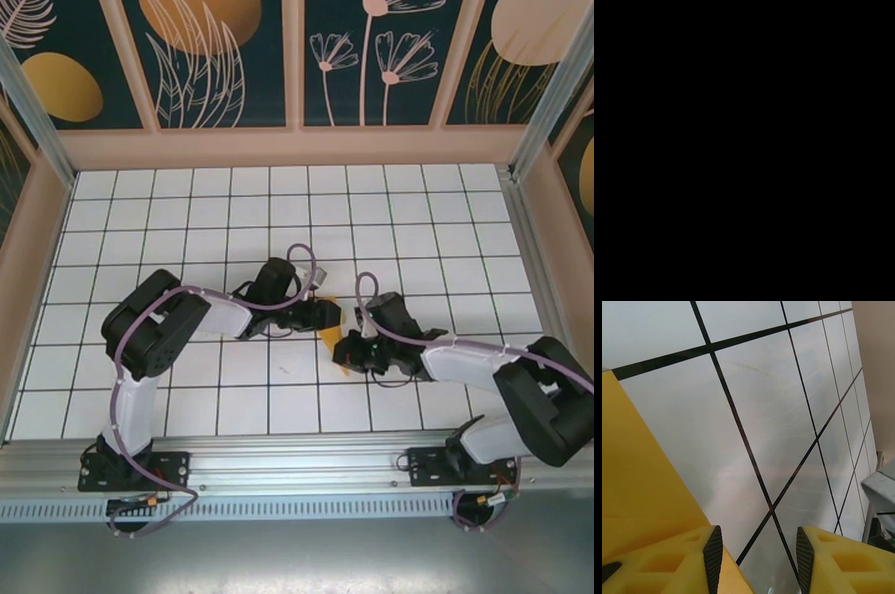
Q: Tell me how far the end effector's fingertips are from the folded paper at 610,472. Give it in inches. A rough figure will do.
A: 2
